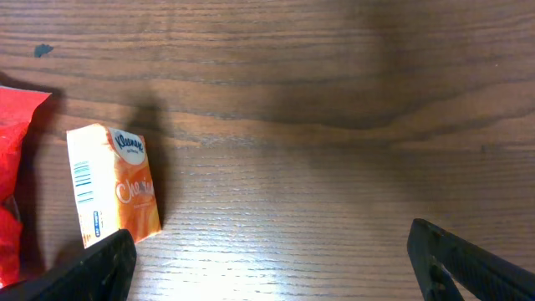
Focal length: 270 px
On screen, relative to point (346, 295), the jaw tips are higher.
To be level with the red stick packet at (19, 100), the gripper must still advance 0.119m.
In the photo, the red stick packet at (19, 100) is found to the left of the gripper.
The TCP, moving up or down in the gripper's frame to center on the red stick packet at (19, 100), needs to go 0.022m up.
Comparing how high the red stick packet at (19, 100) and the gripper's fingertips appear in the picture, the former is higher.
